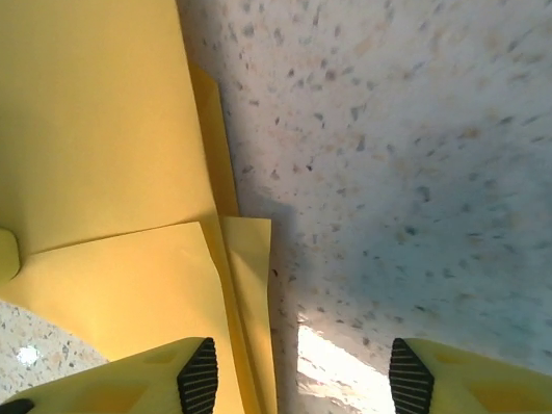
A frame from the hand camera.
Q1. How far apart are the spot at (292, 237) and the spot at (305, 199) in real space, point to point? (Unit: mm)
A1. 12 millimetres

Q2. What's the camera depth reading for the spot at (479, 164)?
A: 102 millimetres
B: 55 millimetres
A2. A

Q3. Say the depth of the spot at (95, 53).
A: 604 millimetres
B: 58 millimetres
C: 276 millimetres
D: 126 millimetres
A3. D

